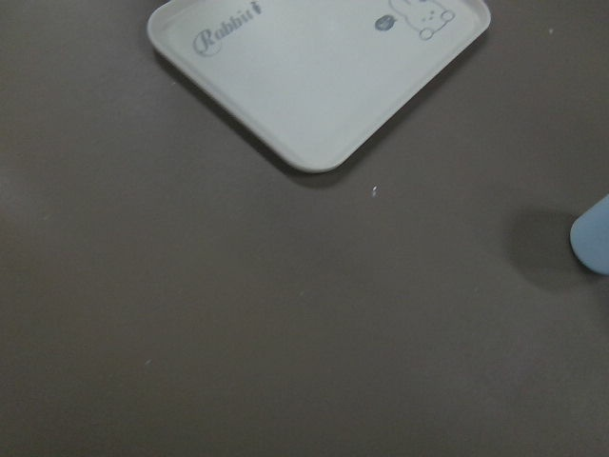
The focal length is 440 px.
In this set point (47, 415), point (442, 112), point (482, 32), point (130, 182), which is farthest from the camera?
point (482, 32)

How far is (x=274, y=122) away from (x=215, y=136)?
5.3cm

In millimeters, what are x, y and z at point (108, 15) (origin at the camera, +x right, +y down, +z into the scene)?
(-180, -197, 403)

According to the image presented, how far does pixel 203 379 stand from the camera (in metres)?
0.302

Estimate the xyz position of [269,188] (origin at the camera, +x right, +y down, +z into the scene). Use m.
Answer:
(-0.029, -0.035, 0.364)

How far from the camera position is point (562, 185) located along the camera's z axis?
415 millimetres

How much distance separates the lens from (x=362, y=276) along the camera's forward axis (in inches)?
13.73

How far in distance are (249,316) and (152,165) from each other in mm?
145

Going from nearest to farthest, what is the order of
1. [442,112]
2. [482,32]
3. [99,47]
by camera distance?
[99,47] < [442,112] < [482,32]

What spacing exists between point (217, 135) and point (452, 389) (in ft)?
0.898

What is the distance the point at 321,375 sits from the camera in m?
0.315

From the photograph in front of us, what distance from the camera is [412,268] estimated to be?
14.11 inches

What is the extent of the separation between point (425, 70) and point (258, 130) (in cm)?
18.7

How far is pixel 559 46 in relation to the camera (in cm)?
48.8

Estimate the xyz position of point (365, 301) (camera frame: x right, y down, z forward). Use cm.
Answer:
(4.7, 5.4, 34.1)

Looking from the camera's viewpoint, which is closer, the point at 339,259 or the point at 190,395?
the point at 190,395

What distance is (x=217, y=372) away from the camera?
1.001 ft

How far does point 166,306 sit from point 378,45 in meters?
0.320

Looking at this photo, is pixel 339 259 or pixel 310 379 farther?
pixel 339 259

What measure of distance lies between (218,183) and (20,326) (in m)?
0.170

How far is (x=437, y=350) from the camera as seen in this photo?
33.6 cm

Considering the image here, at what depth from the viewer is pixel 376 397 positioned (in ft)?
1.036

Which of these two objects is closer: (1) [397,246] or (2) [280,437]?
(2) [280,437]
